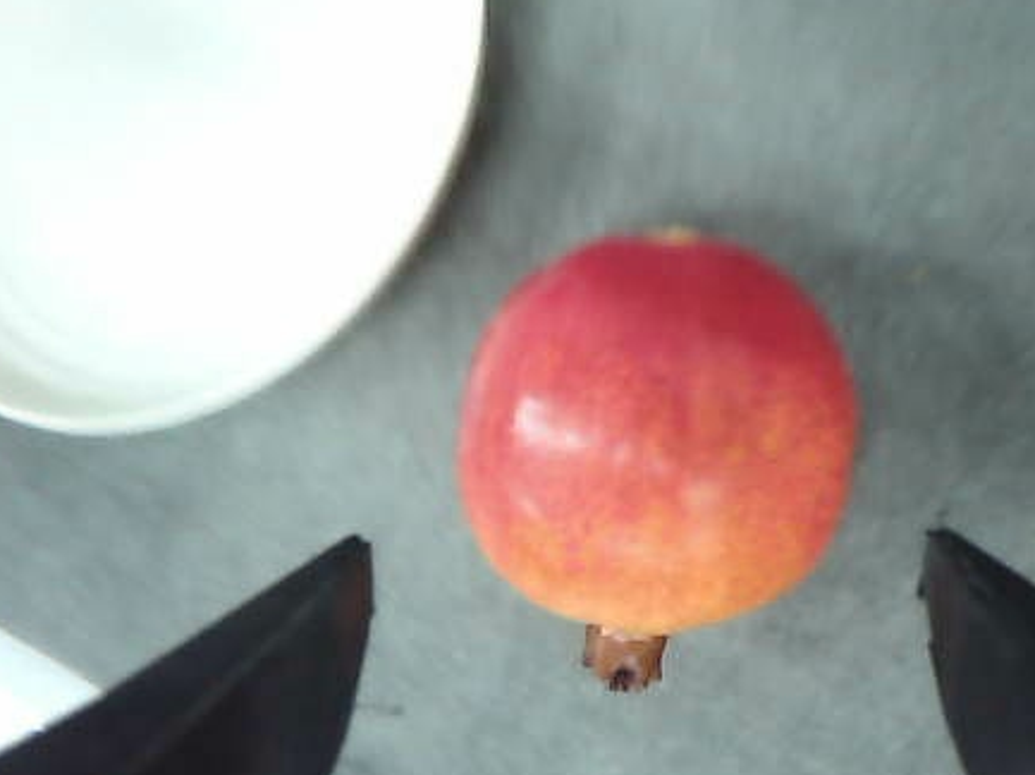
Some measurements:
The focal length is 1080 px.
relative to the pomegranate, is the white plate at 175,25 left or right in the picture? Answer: left
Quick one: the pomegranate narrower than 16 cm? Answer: Yes.
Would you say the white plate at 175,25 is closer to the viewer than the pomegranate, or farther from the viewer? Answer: farther
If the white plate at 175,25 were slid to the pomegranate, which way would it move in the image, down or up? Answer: down
